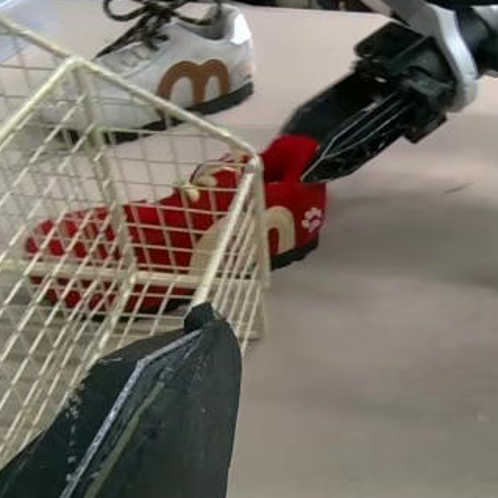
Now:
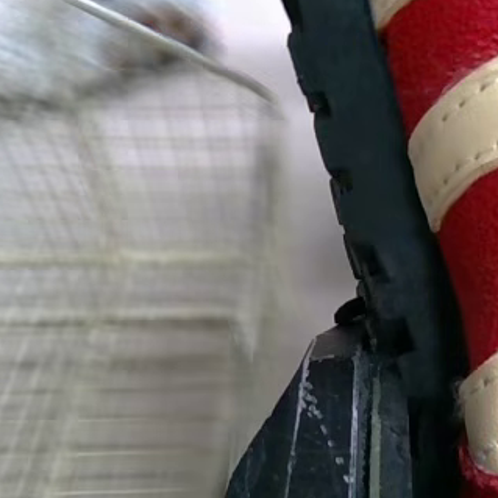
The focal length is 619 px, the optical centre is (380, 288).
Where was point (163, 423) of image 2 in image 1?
hidden
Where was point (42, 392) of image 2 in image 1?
[45, 382]
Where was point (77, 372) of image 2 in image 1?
[76, 367]
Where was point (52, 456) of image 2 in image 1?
hidden
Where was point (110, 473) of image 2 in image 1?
hidden
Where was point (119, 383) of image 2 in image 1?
hidden
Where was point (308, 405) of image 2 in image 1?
on the gripper
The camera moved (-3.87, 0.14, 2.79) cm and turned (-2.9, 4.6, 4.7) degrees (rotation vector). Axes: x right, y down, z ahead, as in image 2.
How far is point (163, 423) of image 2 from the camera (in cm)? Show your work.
In image 1: hidden, so can't triangulate
Depth by eye ≈ 23.8 cm
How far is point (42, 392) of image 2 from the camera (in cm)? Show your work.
In image 1: (45, 382)
Lens distortion: small
With the camera's turn undone = (45, 382) rotated by (2.9, -4.6, -4.7) degrees = (-11, 384)
Disparity in x = -11 - 42 = -53 px
Pixels from centre = -11 - 380 = -391 px
Depth = (focal length × move right - pixels from centre × move ahead) / disparity = (619 × (-3.87) - (-391) × 2.79) / (-53) = (-2395.53 - (-1090.89)) / (-53) = -1304.64 / (-53) = 24.6 cm
